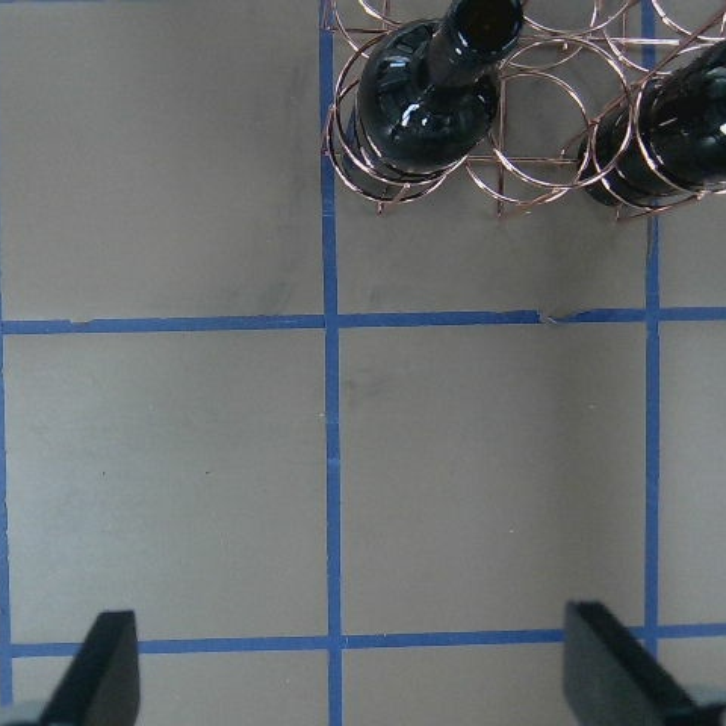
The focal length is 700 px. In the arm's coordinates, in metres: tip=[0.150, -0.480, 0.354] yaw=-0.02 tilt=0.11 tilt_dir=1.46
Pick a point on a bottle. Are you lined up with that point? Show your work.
Bottle: pixel (427, 105)
Going straight down, the gripper lands at: (307, 451)
Error right in the image ~ 0.053 m
Error up in the image ~ 0.182 m
Image right, in the arm's axes = (cos(yaw), sin(yaw)) = (cos(-0.02), sin(-0.02)) = (1.000, -0.020)
Image up, in the arm's axes = (-sin(yaw), cos(yaw)) = (0.020, 1.000)
Move = error right * image right + error up * image up = 0.053 * (1.000, -0.020) + 0.182 * (0.020, 1.000) = (0.057, 0.181) m
New position = tip + move = (0.150, -0.480) + (0.057, 0.181) = (0.207, -0.299) m
Distance to move = sqrt(0.057**2 + 0.181**2) = 0.190 m
Lined up (within 0.02 m)? 0.190 >= 0.02, so no
